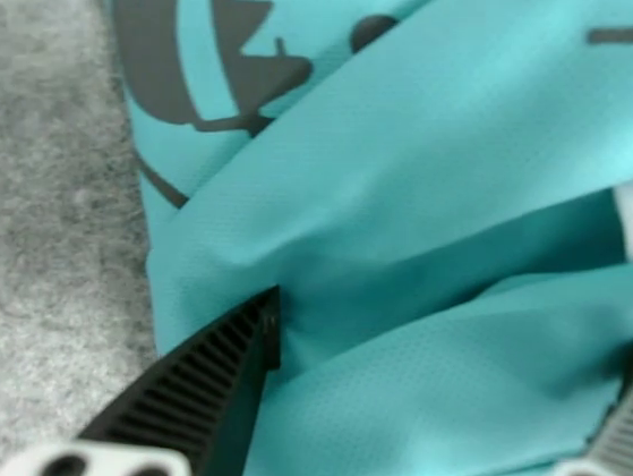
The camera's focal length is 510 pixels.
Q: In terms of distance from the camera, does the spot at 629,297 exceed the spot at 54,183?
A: Nope
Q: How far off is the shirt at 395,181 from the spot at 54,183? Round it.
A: It comes to 4 inches.
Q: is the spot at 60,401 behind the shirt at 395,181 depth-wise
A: Yep
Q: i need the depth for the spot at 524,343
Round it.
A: Depth: 4 inches.
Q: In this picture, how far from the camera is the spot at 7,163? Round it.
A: Estimated at 5 inches.
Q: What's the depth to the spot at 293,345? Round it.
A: Somewhere near 5 inches.
